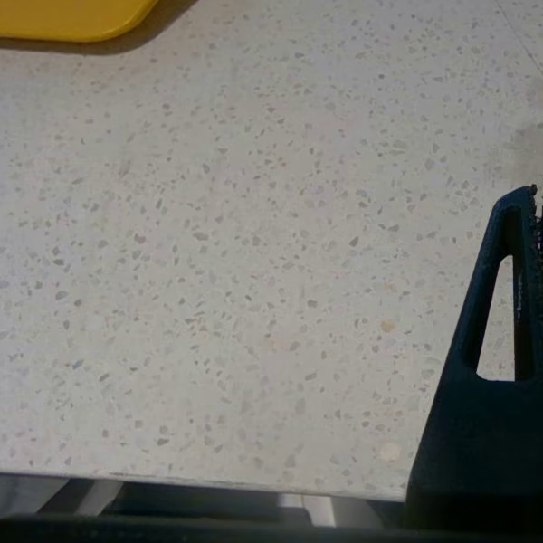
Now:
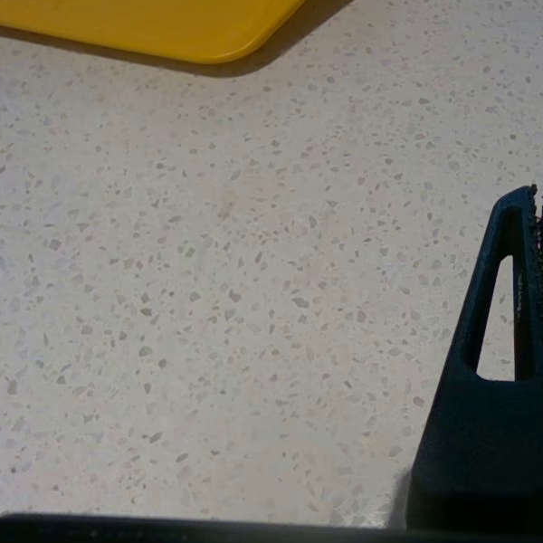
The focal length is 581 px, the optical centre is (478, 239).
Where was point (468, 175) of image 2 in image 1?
[343, 112]
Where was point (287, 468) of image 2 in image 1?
[200, 373]
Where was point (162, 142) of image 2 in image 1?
[59, 117]
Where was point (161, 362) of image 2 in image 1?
[77, 302]
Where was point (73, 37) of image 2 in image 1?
out of view
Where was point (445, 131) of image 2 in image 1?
[321, 78]
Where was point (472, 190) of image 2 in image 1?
[348, 125]
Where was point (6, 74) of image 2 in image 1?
out of view
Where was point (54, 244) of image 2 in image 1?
out of view
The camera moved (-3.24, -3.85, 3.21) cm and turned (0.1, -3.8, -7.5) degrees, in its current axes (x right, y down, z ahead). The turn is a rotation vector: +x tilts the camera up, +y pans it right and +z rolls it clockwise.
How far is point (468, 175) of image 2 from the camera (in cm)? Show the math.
In image 1: (343, 112)
Lens distortion: small
With the camera's turn undone = (343, 112) rotated by (-0.1, 3.8, 7.5) degrees = (400, 101)
Disparity in y = 101 - 175 = -74 px
Pixels from centre = 101 - 239 = -138 px
Depth = (focal length * move down - pixels from centre * move ahead) / disparity = (581 * (-3.85) - (-138) * 3.21) / (-74) = (-2236.85 - (-442.98)) / (-74) = -1793.87 / (-74) = 24.2 cm
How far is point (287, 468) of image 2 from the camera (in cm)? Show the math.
In image 1: (200, 373)
Lens distortion: small
With the camera's turn undone = (200, 373) rotated by (-0.1, 3.8, 7.5) degrees = (231, 336)
Disparity in y = 336 - 468 = -132 px
Pixels from centre = 336 - 239 = 97 px
Depth = (focal length * move down - pixels from centre * move ahead) / disparity = (581 * (-3.85) - 97 * 3.21) / (-132) = (-2236.85 - 311.37) / (-132) = -2548.22 / (-132) = 19.3 cm
